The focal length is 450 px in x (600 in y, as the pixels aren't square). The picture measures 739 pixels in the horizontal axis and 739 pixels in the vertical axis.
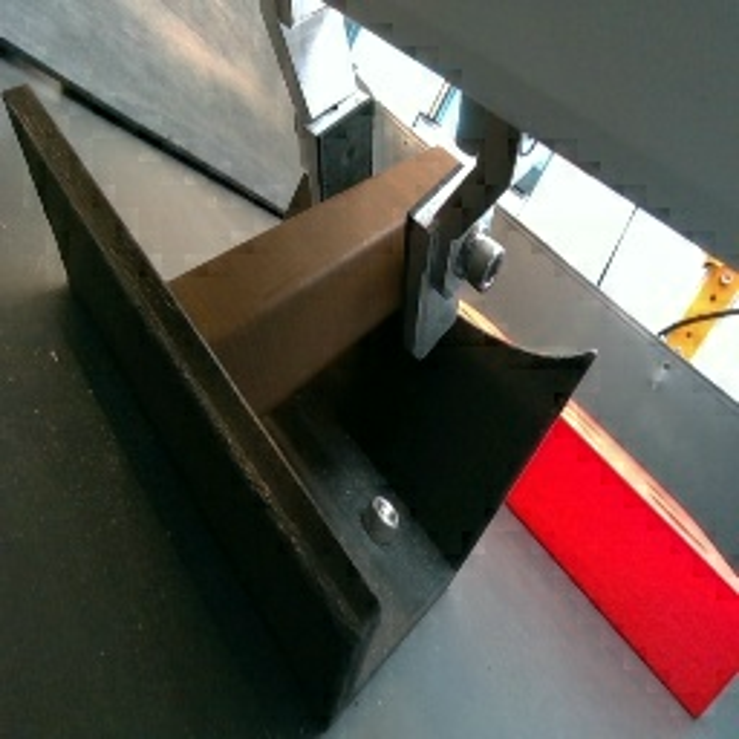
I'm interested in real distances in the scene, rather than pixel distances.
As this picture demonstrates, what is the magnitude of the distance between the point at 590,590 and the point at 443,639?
14.9cm

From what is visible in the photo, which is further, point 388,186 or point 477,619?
point 477,619

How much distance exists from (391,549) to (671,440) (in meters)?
0.478

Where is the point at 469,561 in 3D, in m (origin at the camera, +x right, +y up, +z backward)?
(0.043, -0.058, -0.179)

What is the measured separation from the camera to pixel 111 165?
22.7cm

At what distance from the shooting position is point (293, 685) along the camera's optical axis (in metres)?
0.089

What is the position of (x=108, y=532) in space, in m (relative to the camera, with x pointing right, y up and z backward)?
(-0.049, -0.024, -0.087)

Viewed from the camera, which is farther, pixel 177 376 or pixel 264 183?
pixel 264 183

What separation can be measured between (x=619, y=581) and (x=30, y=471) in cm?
25.7

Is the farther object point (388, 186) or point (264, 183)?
point (264, 183)

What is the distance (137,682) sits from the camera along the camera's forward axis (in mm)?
72

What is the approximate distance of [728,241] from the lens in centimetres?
5.5

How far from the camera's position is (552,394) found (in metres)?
0.136

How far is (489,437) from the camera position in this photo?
14.4 cm

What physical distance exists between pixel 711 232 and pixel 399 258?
0.080 metres

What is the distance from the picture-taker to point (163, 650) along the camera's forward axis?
0.078m

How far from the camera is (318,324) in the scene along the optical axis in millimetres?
113

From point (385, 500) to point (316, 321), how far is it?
4.9cm

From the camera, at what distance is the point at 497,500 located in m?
0.144

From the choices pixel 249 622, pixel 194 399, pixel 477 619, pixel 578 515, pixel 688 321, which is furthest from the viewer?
pixel 688 321

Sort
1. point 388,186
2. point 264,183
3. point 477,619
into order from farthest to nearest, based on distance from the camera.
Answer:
1. point 264,183
2. point 477,619
3. point 388,186

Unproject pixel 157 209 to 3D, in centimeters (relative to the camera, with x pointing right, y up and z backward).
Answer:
(-10.4, 6.1, -22.7)

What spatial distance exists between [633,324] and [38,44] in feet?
1.854
